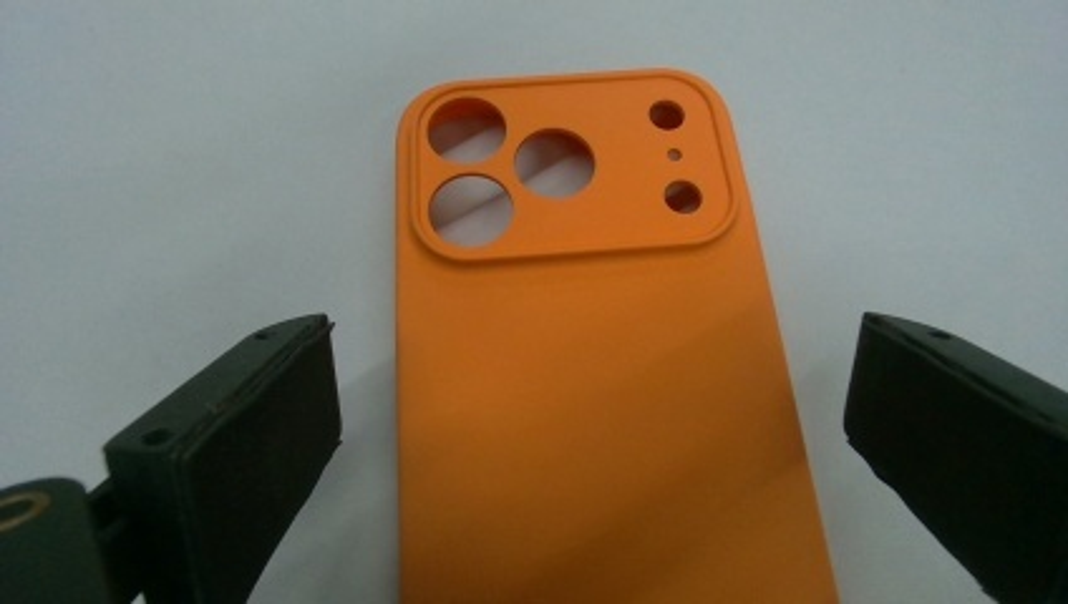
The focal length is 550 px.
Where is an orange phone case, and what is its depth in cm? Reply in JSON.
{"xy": [605, 481], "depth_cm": 9.6}
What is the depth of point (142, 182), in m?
0.127
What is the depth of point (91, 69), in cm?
13.6
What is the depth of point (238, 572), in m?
0.065
